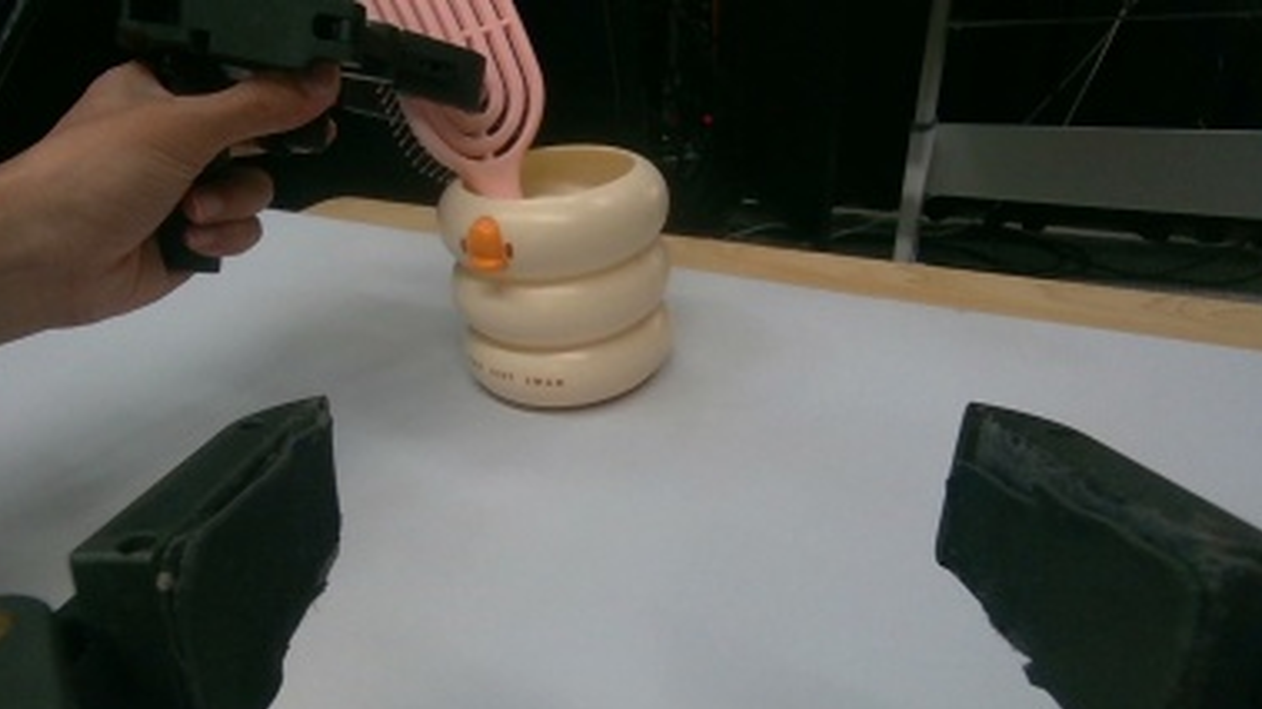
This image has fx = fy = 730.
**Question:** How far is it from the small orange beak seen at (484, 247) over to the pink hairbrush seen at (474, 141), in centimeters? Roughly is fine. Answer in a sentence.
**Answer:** A string stretched from the small orange beak seen at (484, 247) to the pink hairbrush seen at (474, 141) would measure 5 centimeters.

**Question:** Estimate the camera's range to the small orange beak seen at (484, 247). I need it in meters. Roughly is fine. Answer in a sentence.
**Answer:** The range from the camera to the small orange beak seen at (484, 247) is 0.29 meters.

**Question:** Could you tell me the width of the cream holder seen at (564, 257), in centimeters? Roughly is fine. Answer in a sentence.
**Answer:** The cream holder seen at (564, 257) is approximately 9 centimeters in width.

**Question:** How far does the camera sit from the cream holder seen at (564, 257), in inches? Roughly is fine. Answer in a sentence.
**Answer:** The cream holder seen at (564, 257) has a depth from the camera of 11 inches.

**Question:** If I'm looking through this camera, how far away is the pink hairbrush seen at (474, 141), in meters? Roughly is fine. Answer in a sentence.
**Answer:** The pink hairbrush seen at (474, 141) appears at a camera distance of 0.31 meters.

